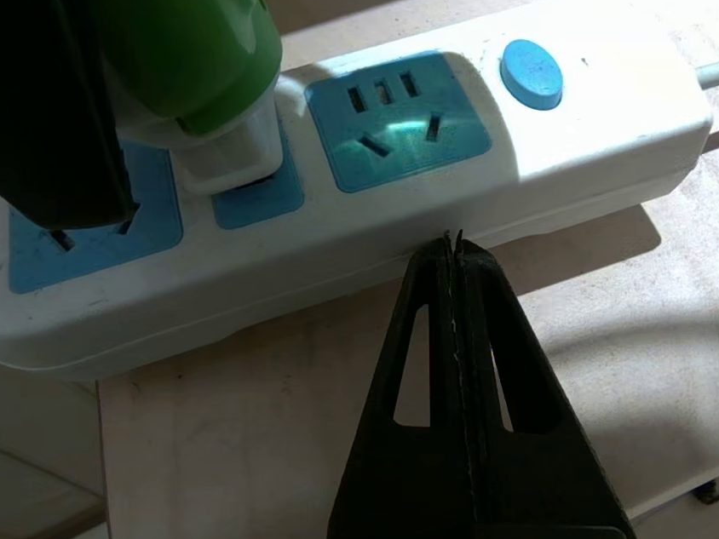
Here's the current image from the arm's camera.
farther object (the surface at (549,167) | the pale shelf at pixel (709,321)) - the pale shelf at pixel (709,321)
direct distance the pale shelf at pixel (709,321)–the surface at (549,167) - 8 centimetres
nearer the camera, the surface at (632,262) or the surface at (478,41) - the surface at (478,41)
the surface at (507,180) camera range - 14 centimetres
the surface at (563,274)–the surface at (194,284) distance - 12 centimetres
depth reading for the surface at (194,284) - 13 centimetres
